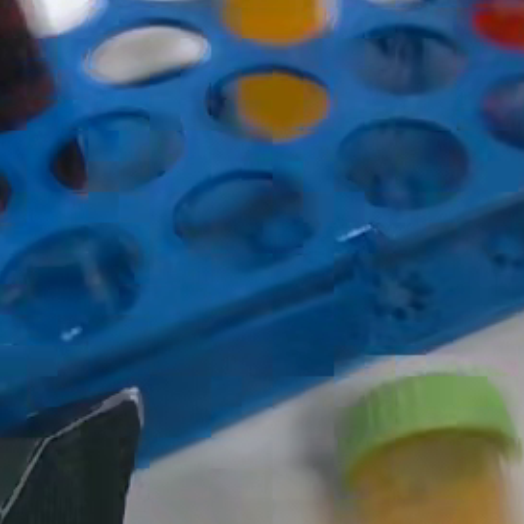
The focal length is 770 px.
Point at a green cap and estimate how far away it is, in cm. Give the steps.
Location: (421, 404)
Edge pixels: (344, 428), (506, 407)
Apparent size = sqrt((506 - 344)^2 + (428 - 407)^2) = 163 px
Physical size: about 3.3 cm
Depth = focal length * physical size / apparent size = 770 * 3.3 / 163 = 15.6 cm
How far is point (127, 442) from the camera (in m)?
0.097
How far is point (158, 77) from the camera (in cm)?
19.2
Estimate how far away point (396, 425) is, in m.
0.151
